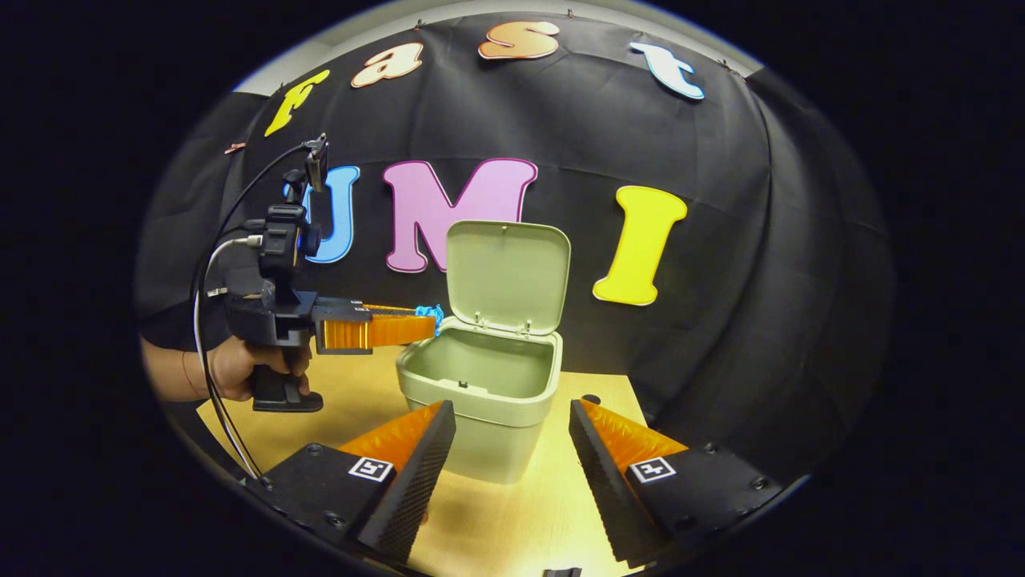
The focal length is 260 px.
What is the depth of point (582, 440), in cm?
10.9
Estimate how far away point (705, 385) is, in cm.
52.7
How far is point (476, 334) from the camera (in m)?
0.433
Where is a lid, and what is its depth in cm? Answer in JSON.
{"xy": [507, 257], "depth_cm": 37.0}
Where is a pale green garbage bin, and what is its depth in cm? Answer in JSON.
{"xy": [485, 365], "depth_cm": 47.6}
